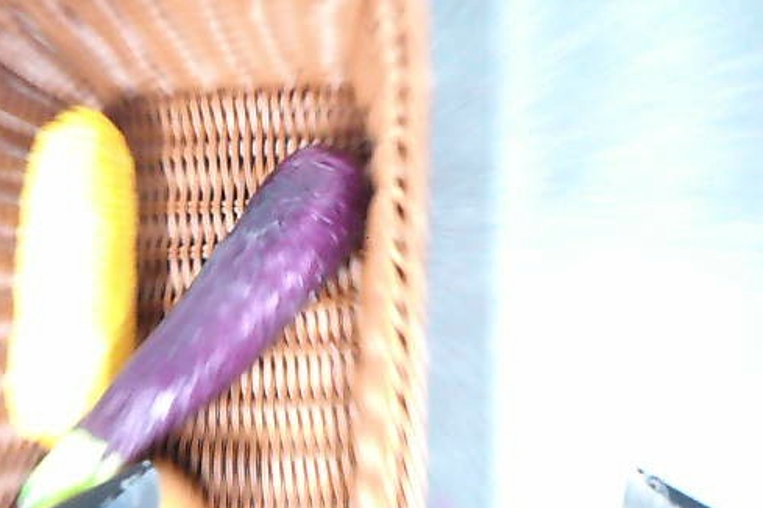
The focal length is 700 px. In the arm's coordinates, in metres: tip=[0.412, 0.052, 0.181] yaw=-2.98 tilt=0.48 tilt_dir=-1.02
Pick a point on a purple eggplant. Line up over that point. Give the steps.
Purple eggplant: pixel (244, 304)
Going straight down, the gripper lands at: (474, 435)
Offset right in the picture ≈ -0.077 m
Offset up in the picture ≈ 0.047 m
Picture right, in the arm's axes = (cos(yaw), sin(yaw)) = (cos(-2.98), sin(-2.98)) = (-0.987, -0.161)
Picture up, in the arm's axes = (-sin(yaw), cos(yaw)) = (0.161, -0.987)
Move = offset right · picture right + offset up · picture up = -0.077 · (-0.987, -0.161) + 0.047 · (0.161, -0.987) = (0.084, -0.034) m
Target = tip + move = (0.412, 0.052) + (0.084, -0.034) = (0.496, 0.018) m
Length of the move = √(0.084² + (-0.034)²) = 0.091 m
Lined up before the move (within 0.02 m)? 0.091 ≥ 0.02, so no
